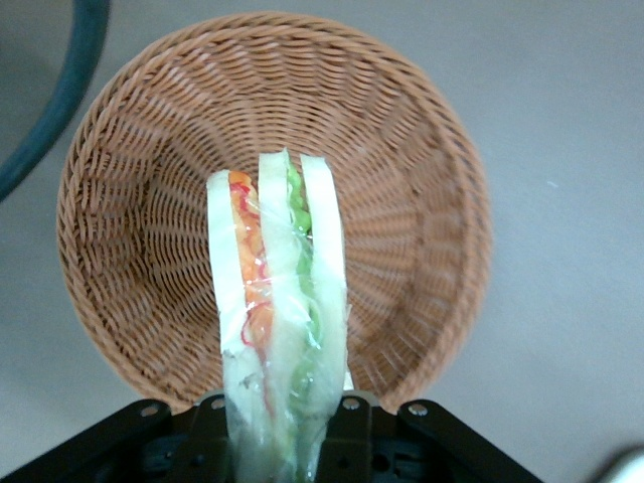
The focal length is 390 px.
Prompt: Estimate how far from the lens the surface at (123, 74) is.
Response: 249 millimetres.

Prompt: The surface at (290, 245) to the surface at (505, 242), how far?
Response: 244 millimetres.

Prompt: Of the two, the surface at (180, 119) and the surface at (290, 245), which is closest to the camera?
Response: The surface at (290, 245).

Prompt: Could you estimate how far the surface at (66, 208) is from the camera?
Response: 262 millimetres.

